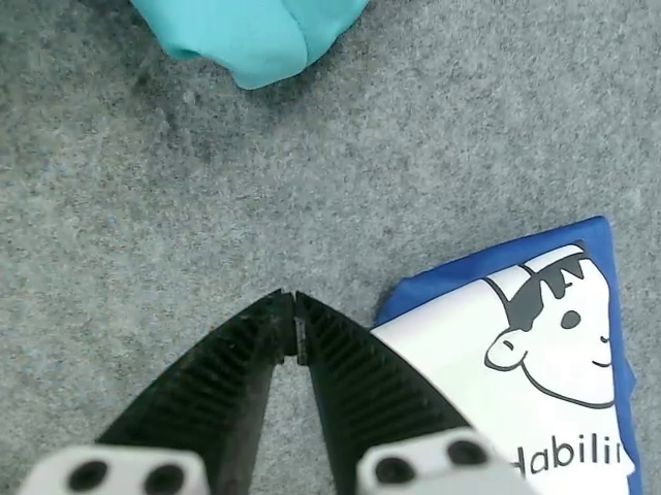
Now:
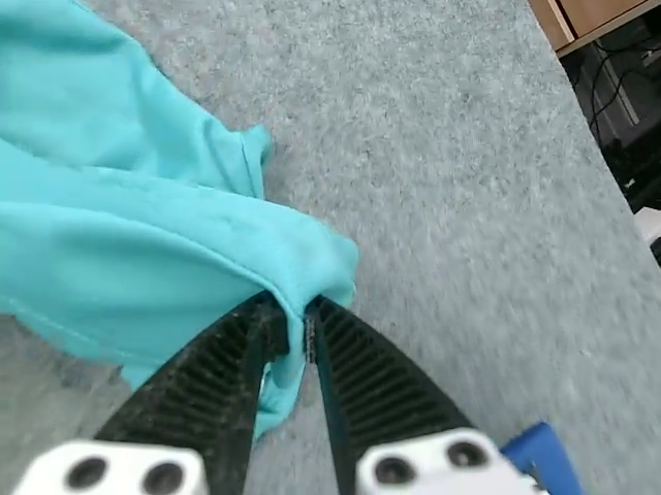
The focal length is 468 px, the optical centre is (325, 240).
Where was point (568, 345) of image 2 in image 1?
[644, 144]
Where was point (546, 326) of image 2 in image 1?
[631, 116]
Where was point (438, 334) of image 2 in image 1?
[519, 90]
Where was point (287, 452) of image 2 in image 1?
[338, 165]
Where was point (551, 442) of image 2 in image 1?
[595, 229]
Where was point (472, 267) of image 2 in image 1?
[578, 25]
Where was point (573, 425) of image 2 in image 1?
[619, 225]
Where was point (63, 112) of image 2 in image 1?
out of view
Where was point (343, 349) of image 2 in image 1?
on the gripper
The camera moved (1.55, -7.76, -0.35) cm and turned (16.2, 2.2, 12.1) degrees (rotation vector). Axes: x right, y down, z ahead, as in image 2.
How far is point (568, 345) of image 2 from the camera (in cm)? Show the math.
Same point in image 1: (644, 144)
Lens distortion: small
With the camera's turn undone = (644, 144) rotated by (-16.2, -2.2, -12.1) degrees = (596, 218)
Disparity in y = 218 - 345 = -127 px
Pixels from centre = 218 - 240 = -22 px
Depth = (focal length * move down - pixels from centre * move ahead) / disparity = (468 * (-7.76) - (-22) * (-0.35)) / (-127) = (-3631.68 - 7.7) / (-127) = -3639.38 / (-127) = 28.7 cm
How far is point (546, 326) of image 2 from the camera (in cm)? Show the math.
Same point in image 1: (631, 116)
Lens distortion: small
With the camera's turn undone = (631, 116) rotated by (-16.2, -2.2, -12.1) degrees = (575, 197)
Disparity in y = 197 - 326 = -129 px
Pixels from centre = 197 - 240 = -43 px
Depth = (focal length * move down - pixels from centre * move ahead) / disparity = (468 * (-7.76) - (-43) * (-0.35)) / (-129) = (-3631.68 - 15.05) / (-129) = -3646.73 / (-129) = 28.3 cm
